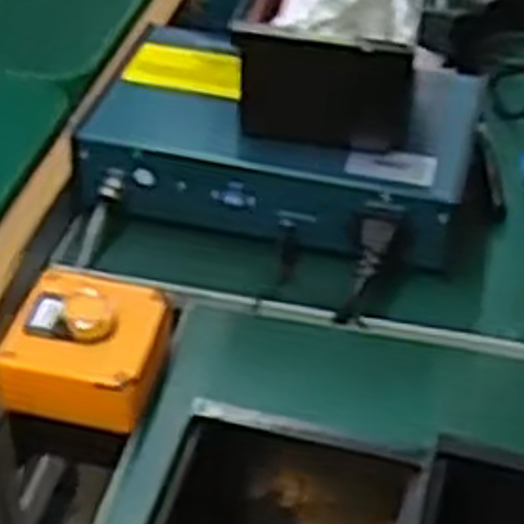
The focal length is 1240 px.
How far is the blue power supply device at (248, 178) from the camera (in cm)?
78.7
